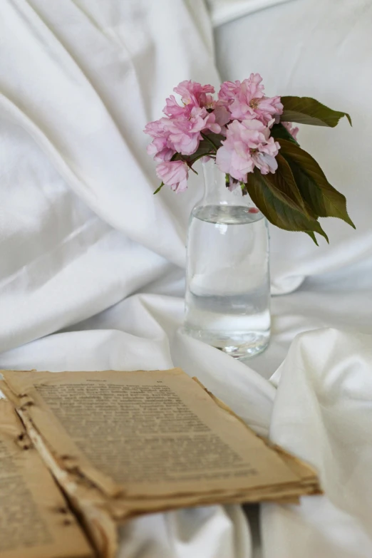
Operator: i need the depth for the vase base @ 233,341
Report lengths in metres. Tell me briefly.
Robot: The vase base @ 233,341 appears at a camera distance of 0.889 m.
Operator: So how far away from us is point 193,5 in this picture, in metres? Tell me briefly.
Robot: From where the picture was taken, point 193,5 is about 0.968 m away.
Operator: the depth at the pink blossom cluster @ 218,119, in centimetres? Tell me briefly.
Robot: Measured from the camera, the pink blossom cluster @ 218,119 is 81.2 cm away.
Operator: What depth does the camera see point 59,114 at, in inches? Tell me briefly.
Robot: Along the camera's viewing axis, point 59,114 is 36.5 in out.
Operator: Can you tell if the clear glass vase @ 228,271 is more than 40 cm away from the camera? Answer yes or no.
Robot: Yes.
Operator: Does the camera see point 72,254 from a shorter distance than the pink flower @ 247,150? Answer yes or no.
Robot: No.
